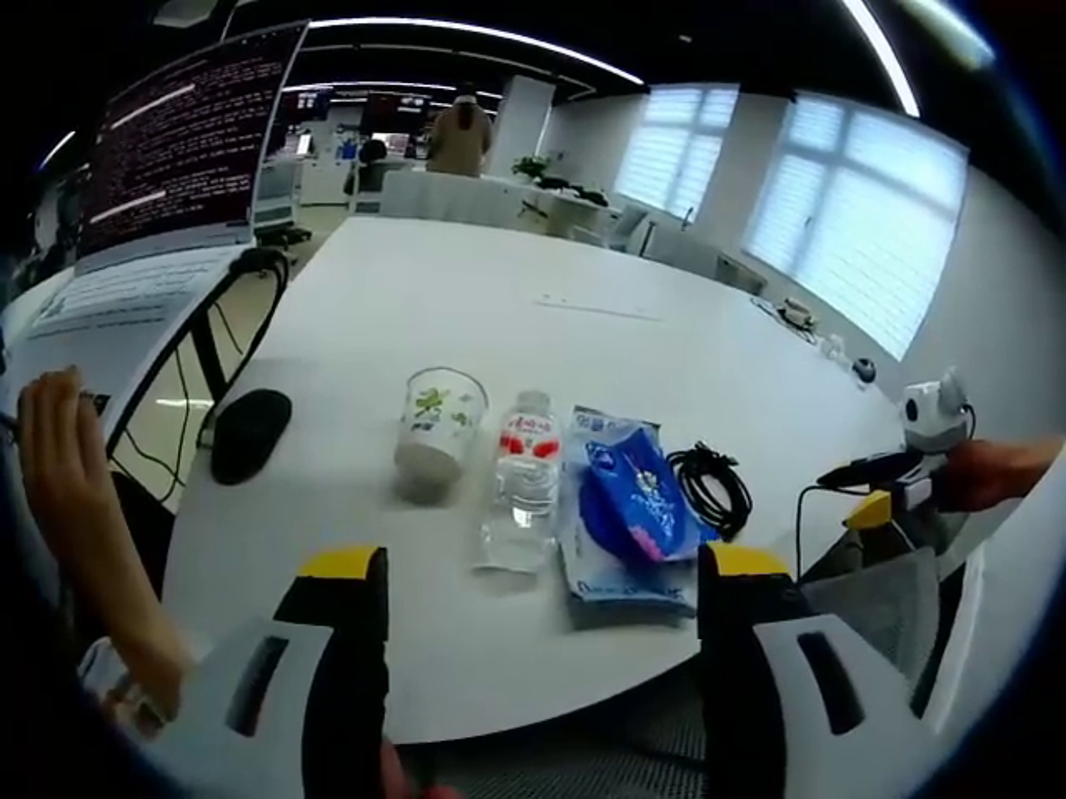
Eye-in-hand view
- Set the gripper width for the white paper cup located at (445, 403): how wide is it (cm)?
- 5.6 cm
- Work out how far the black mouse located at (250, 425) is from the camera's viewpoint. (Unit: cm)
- 21.9 cm
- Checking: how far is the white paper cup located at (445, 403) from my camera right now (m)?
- 0.260 m
